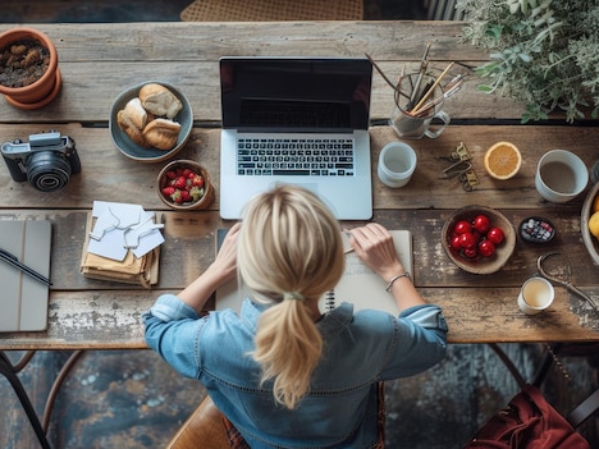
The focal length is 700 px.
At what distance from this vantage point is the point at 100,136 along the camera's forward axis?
183cm

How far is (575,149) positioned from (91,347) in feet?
4.34

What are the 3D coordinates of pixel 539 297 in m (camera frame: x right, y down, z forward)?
(0.58, 0.18, 1.70)

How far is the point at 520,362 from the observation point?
2.51 m

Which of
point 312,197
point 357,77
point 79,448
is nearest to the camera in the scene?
point 312,197

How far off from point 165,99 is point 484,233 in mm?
866

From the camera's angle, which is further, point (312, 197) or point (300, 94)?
point (300, 94)

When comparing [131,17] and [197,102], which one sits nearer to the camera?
[197,102]

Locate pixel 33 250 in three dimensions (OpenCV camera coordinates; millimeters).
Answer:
(-647, 62, 1711)

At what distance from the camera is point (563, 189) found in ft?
5.90

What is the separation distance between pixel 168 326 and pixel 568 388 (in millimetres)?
1538

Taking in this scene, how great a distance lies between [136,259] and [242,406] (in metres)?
0.44

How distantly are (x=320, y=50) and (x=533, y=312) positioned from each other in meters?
0.88

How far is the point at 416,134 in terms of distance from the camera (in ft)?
5.99

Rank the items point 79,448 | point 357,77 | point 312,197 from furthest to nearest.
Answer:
point 79,448, point 357,77, point 312,197

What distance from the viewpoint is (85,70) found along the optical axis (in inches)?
73.7

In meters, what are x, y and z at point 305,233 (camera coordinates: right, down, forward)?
(0.01, 0.02, 1.23)

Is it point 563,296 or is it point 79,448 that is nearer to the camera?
point 563,296

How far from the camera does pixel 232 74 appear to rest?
1655mm

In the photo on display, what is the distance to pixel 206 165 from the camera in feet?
5.91

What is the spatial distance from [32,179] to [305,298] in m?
0.82

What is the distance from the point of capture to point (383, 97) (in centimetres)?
187

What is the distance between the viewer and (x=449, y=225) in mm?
1740
